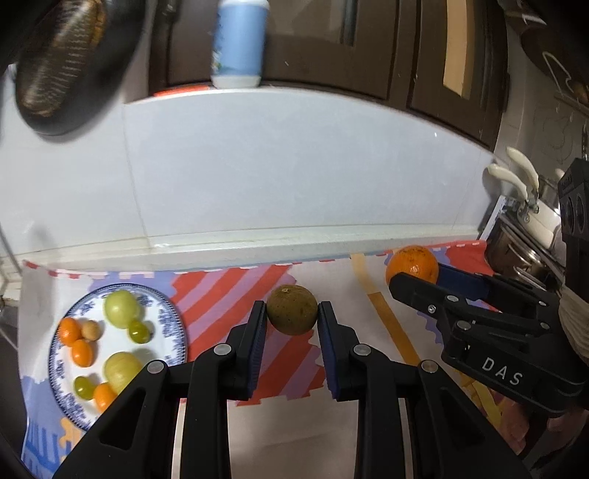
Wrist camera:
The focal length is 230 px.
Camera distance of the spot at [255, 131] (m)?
0.229
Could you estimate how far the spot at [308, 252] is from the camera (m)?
0.342
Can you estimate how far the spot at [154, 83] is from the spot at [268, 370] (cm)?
38.9
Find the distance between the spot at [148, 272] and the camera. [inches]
11.3
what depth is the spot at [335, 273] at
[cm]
33.7
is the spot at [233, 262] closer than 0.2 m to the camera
No
